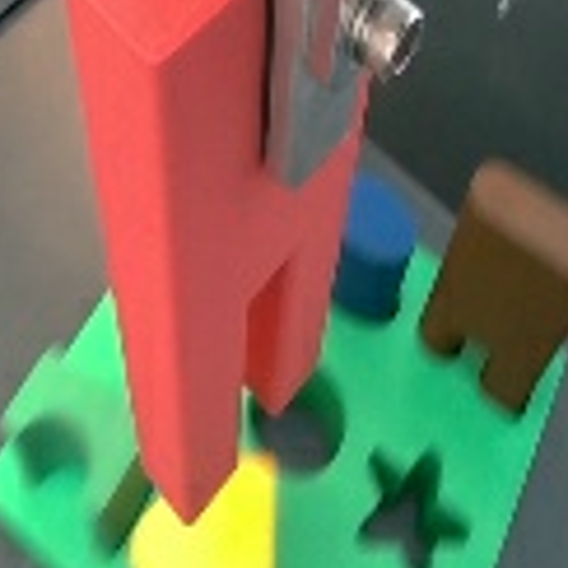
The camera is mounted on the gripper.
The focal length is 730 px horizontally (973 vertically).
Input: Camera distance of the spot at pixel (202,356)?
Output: Depth: 182 mm.
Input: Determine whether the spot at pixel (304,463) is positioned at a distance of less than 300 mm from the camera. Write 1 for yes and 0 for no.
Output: 0
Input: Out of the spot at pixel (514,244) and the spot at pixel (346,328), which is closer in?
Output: Should be the spot at pixel (514,244).
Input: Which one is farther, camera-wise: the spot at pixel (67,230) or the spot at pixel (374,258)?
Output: The more distant is the spot at pixel (67,230).
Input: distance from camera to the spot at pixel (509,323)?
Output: Looks like 366 mm.
